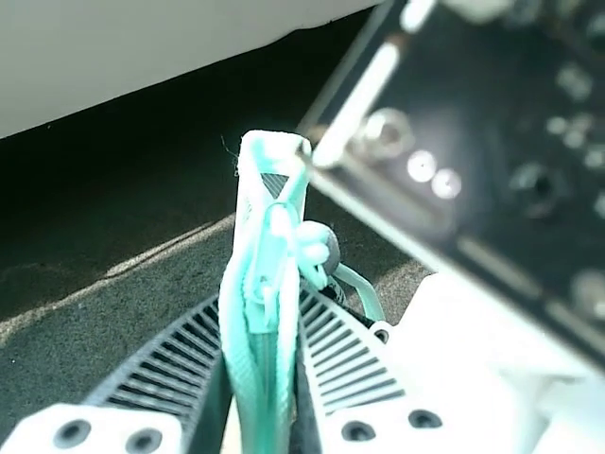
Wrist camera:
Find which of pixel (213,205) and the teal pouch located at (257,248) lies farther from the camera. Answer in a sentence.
Of pixel (213,205) and the teal pouch located at (257,248), the one with the larger depth is pixel (213,205).
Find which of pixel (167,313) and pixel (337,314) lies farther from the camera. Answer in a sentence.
Of pixel (167,313) and pixel (337,314), the one with the larger depth is pixel (167,313).
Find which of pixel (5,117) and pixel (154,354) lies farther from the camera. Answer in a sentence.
Of pixel (5,117) and pixel (154,354), the one with the larger depth is pixel (5,117).
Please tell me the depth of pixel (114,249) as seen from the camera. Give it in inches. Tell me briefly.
From the lens, pixel (114,249) is about 13.9 inches away.
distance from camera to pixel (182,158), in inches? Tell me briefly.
Pixel (182,158) lies at roughly 15.5 inches from the camera.
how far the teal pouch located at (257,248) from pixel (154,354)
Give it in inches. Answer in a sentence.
The straight-line distance between the teal pouch located at (257,248) and pixel (154,354) is 1.4 inches.
